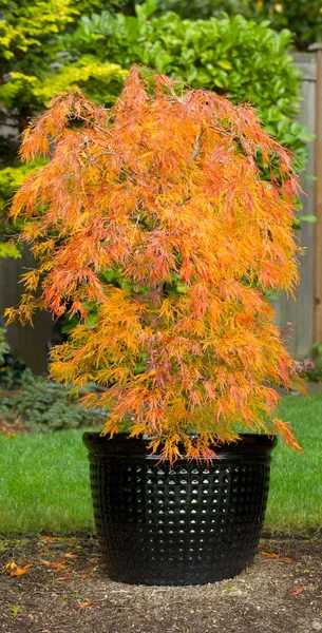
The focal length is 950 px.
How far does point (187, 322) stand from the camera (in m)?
3.42

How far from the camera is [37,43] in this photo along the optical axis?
737 cm

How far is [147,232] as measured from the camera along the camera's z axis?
140 inches

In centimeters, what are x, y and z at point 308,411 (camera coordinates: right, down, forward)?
(109, 71, 706)

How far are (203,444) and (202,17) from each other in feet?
31.7

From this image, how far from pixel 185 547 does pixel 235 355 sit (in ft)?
2.47

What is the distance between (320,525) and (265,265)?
1.52 metres

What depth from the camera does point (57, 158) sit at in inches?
140

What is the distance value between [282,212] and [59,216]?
86 centimetres

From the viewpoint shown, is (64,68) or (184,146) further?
(64,68)

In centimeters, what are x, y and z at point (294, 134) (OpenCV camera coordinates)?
(106, -145, 760)

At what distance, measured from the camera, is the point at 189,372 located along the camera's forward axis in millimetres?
3404

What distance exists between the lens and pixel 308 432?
640 centimetres

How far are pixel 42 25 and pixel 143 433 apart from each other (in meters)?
4.68

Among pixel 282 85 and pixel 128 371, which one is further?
pixel 282 85

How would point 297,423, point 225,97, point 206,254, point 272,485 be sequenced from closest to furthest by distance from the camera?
point 206,254 → point 225,97 → point 272,485 → point 297,423

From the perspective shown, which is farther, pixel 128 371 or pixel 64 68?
pixel 64 68

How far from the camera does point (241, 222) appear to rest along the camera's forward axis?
3.62 metres

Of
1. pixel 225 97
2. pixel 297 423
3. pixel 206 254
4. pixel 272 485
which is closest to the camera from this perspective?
pixel 206 254

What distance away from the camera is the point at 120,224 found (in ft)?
11.3

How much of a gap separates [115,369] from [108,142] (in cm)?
87

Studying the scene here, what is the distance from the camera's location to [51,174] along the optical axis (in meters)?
3.61

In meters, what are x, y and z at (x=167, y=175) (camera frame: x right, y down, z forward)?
(0.02, -0.53, 3.59)
